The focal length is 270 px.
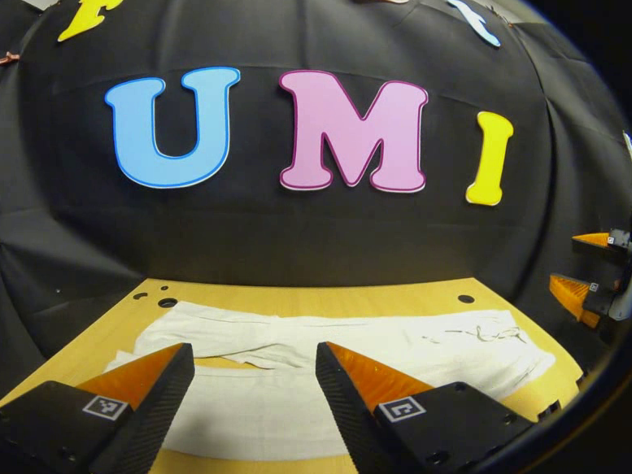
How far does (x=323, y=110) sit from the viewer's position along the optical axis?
0.48 m

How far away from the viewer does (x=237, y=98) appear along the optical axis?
1.469ft

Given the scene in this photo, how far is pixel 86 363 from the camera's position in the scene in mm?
294

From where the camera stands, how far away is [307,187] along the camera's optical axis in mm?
545

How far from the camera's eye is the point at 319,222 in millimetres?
598

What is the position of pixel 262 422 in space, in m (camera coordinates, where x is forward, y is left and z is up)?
(0.284, 0.057, -0.309)

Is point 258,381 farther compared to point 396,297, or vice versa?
point 396,297

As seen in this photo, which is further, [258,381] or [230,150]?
[230,150]

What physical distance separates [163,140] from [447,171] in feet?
2.19

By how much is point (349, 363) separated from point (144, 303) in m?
0.63

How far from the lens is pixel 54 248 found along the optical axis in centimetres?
47.1

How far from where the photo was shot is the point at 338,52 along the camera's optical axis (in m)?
0.43

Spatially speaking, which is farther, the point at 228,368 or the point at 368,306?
the point at 368,306

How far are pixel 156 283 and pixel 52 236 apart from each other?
381mm

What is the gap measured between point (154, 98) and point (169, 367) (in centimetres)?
58.7

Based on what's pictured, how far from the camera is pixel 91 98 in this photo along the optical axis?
36.5 centimetres

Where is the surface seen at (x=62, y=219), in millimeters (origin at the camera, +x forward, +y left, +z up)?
(481, 719, 53)

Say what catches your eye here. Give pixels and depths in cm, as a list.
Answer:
- black cloth wall (258, 241): 60.5 cm
